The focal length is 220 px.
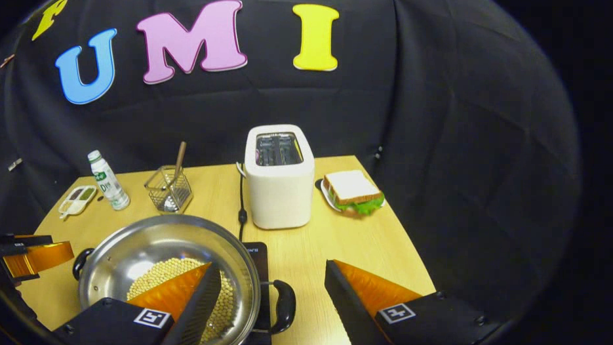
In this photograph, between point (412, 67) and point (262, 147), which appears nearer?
point (262, 147)

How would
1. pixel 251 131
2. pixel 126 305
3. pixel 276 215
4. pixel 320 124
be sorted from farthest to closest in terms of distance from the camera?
pixel 320 124
pixel 251 131
pixel 276 215
pixel 126 305

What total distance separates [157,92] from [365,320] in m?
0.821

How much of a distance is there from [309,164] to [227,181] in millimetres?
323

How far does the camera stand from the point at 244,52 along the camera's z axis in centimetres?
56.7

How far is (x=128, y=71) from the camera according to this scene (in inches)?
18.26

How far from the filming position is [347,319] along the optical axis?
90 millimetres

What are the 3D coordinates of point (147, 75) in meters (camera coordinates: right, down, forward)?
(-0.527, -0.393, 0.499)

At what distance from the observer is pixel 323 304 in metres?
0.276

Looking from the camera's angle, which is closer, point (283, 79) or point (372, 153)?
point (283, 79)

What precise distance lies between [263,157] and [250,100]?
1.331 ft

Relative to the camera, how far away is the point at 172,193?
1.352ft

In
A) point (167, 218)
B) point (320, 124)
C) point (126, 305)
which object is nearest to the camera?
point (126, 305)

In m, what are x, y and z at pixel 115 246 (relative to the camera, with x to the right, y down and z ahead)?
(-0.274, 0.127, 0.197)

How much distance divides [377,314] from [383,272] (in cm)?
30.8

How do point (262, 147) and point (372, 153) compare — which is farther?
point (372, 153)

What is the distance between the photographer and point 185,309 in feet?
0.226

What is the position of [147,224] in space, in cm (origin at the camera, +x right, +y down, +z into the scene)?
(-23.0, 8.9, 23.6)

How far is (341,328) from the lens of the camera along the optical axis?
235 mm

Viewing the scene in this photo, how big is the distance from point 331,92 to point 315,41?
22.3cm

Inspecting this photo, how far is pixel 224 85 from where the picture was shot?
2.015ft

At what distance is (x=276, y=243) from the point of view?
15.33 inches

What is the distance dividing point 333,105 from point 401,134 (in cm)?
32.6
